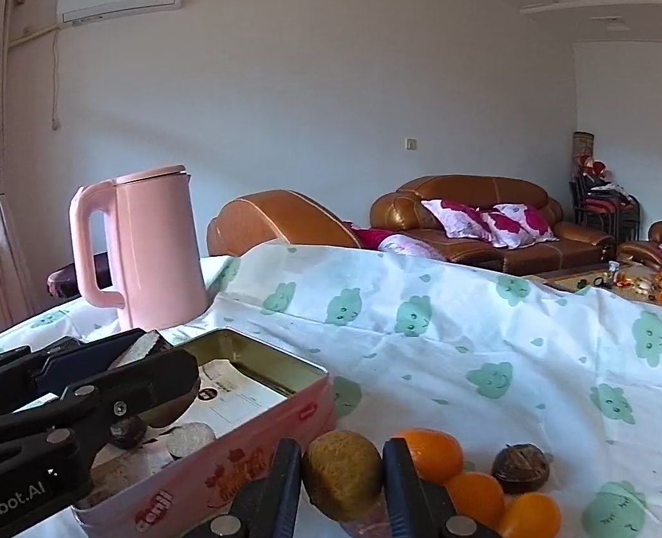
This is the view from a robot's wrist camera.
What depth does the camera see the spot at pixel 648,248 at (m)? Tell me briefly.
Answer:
2.61m, roughly.
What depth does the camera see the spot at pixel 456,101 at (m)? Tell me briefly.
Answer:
3.12m, roughly.
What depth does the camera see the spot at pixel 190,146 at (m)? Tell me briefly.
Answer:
2.32m, roughly.
